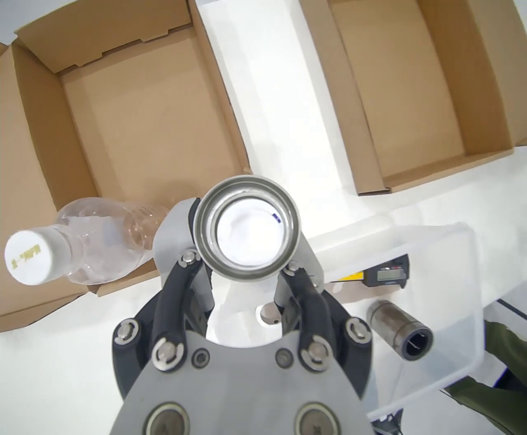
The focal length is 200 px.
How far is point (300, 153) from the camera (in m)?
0.28
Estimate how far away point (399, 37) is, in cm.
27.0
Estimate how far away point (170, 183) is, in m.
0.27
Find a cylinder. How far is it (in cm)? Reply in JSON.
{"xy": [399, 328], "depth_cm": 24.2}
